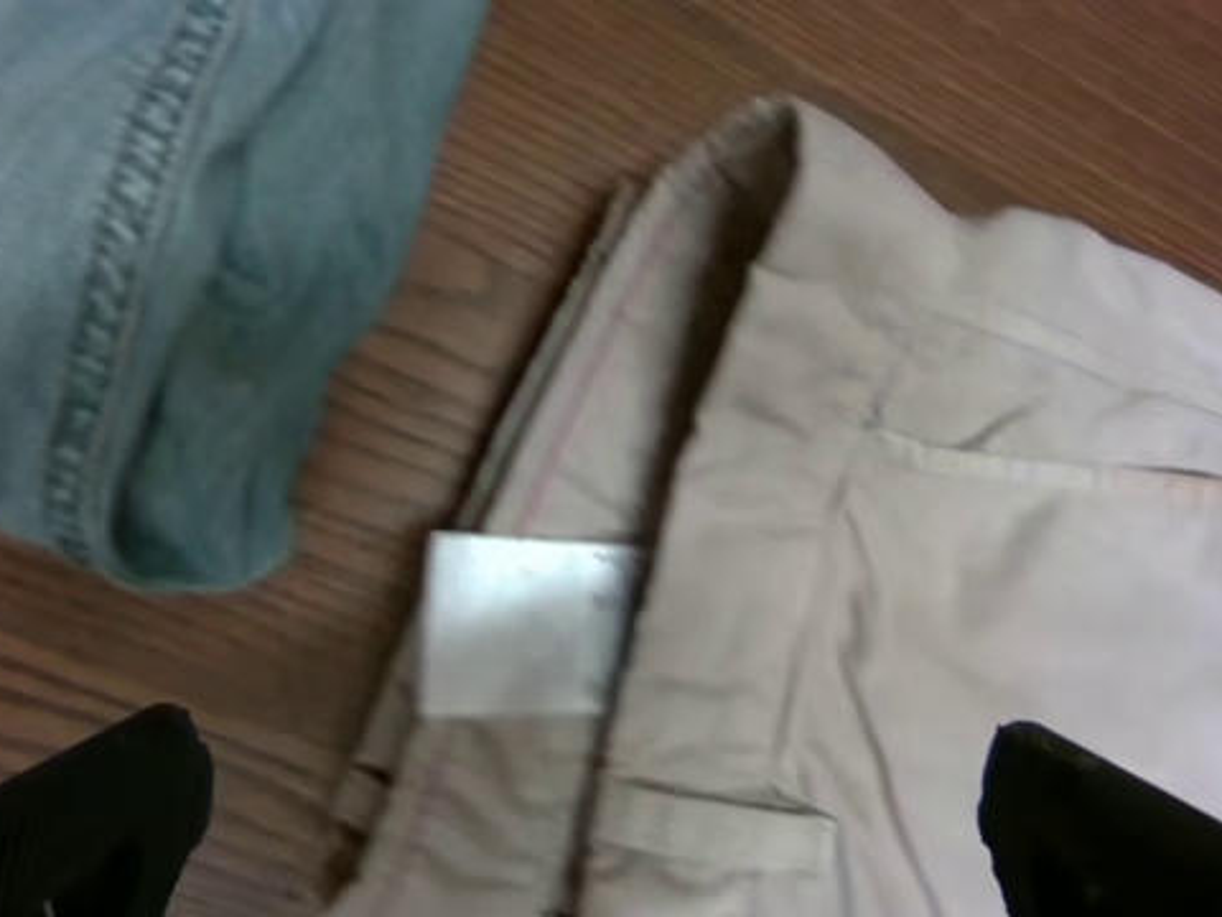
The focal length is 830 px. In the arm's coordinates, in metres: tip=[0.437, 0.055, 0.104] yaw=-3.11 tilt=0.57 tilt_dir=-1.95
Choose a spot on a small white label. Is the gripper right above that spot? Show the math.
Small white label: at (528, 599)
Going straight down, the gripper lands at: (483, 626)
Gap right in the image ≈ 0.010 m
Gap up in the image ≈ 0.007 m
Image right, in the arm's axes = (cos(yaw), sin(yaw)) = (cos(-3.11), sin(-3.11)) = (-1.000, -0.032)
Image up, in the arm's axes = (-sin(yaw), cos(yaw)) = (0.032, -1.000)
Move = gap right × image right + gap up × image up = 0.010 × (-1.000, -0.032) + 0.007 × (0.032, -1.000) = (-0.010, -0.007) m
Goal = tip + move = (0.437, 0.055) + (-0.010, -0.007) = (0.427, 0.048) m
Length of the move = √((-0.010)² + (-0.007)²) = 0.012 m
Lined up (within 0.02 m)? 0.012 < 0.02, so yes
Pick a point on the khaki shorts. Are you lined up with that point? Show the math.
Khaki shorts: at (1027, 500)
Going straight down, the gripper lands at: (483, 626)
Gap right in the image ≈ 0.158 m
Gap up in the image ≈ 0.032 m
Image right, in the arm's axes = (cos(yaw), sin(yaw)) = (cos(-3.11), sin(-3.11)) = (-1.000, -0.032)
Image up, in the arm's axes = (-sin(yaw), cos(yaw)) = (0.032, -1.000)
Move = gap right × image right + gap up × image up = 0.158 × (-1.000, -0.032) + 0.032 × (0.032, -1.000) = (-0.157, -0.037) m
Goal = tip + move = (0.437, 0.055) + (-0.157, -0.037) = (0.280, 0.018) m
Length of the move = √((-0.157)² + (-0.037)²) = 0.161 m
Lined up (within 0.02 m)? 0.161 ≥ 0.02, so no
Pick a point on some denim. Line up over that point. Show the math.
Denim: at (103, 187)
Going straight down, the gripper lands at: (483, 626)
Gap right in the image ≈ -0.074 m
Gap up in the image ≈ 0.085 m
Image right, in the arm's axes = (cos(yaw), sin(yaw)) = (cos(-3.11), sin(-3.11)) = (-1.000, -0.032)
Image up, in the arm's axes = (-sin(yaw), cos(yaw)) = (0.032, -1.000)
Move = gap right × image right + gap up × image up = -0.074 × (-1.000, -0.032) + 0.085 × (0.032, -1.000) = (0.077, -0.083) m
Goal = tip + move = (0.437, 0.055) + (0.077, -0.083) = (0.514, -0.028) m
Length of the move = √(0.077² + (-0.083)²) = 0.113 m
Lined up before the move (within 0.02 m)? 0.113 ≥ 0.02, so no
